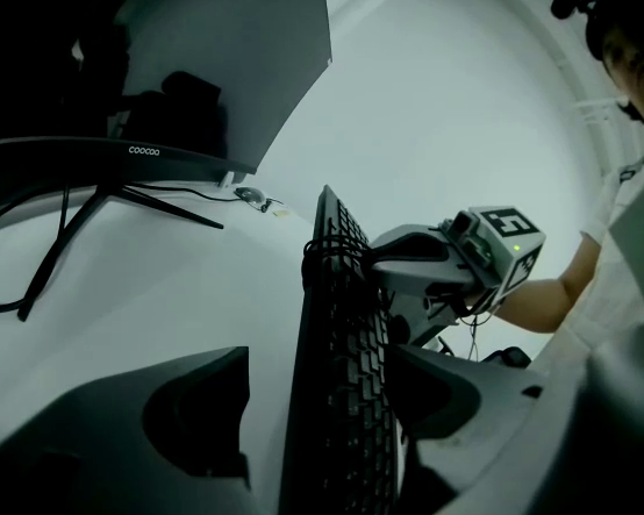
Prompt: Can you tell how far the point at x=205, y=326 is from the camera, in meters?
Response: 0.16m

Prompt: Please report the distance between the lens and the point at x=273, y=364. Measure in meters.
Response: 0.18m

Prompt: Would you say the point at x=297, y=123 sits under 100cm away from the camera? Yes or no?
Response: yes

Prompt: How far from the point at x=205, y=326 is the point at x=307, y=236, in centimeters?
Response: 52cm

